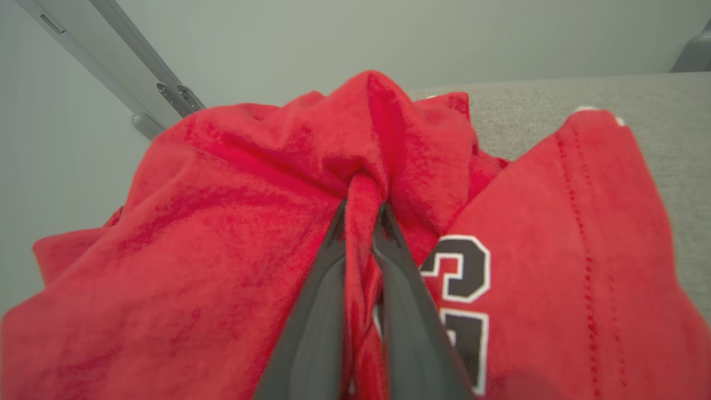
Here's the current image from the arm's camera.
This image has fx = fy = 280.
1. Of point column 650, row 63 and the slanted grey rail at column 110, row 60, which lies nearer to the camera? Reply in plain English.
Of point column 650, row 63 and the slanted grey rail at column 110, row 60, the shallower in depth is point column 650, row 63.
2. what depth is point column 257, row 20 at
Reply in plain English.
Along the camera's viewing axis, point column 257, row 20 is 49.3 cm out.
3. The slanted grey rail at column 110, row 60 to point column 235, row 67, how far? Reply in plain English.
From the slanted grey rail at column 110, row 60 to point column 235, row 67 it is 22.7 cm.
